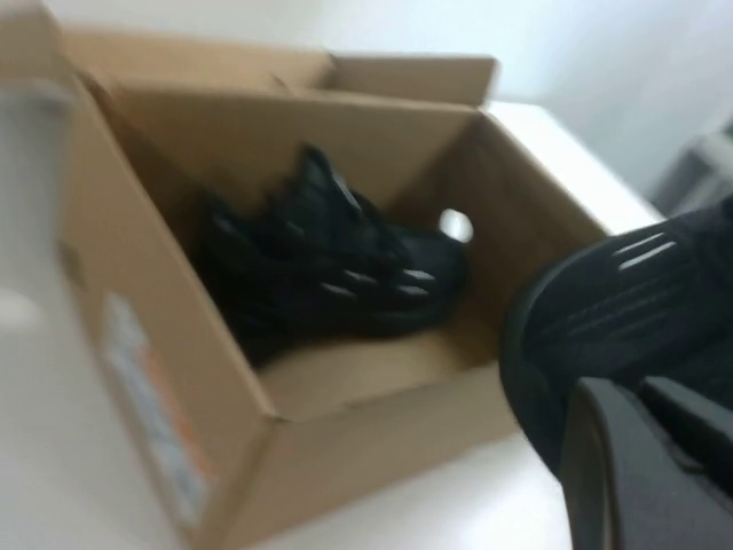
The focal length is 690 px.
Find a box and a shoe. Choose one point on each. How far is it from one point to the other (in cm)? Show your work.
Box: pixel (253, 453), depth ≈ 27.3 cm
Shoe: pixel (316, 266), depth ≈ 41.5 cm
Offset across the image ≈ 8.0 cm
Depth offset = 41.5 − 27.3 = 14.2 cm
Straight-line distance = √(offset across the image² + depth offset²) = √(8.0² + 14.2²) = 16.3 cm
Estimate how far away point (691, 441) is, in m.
0.09
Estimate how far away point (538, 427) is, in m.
0.21
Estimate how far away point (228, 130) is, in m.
0.43
